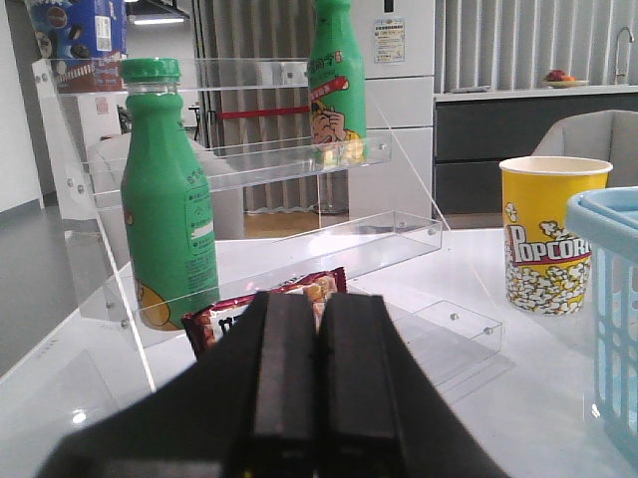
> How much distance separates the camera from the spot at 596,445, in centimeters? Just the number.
38.1
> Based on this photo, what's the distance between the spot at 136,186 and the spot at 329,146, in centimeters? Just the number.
22.8
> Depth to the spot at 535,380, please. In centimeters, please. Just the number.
46.8
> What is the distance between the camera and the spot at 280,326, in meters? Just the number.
0.099
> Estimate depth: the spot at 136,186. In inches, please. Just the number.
14.1
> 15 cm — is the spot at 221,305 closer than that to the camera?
no
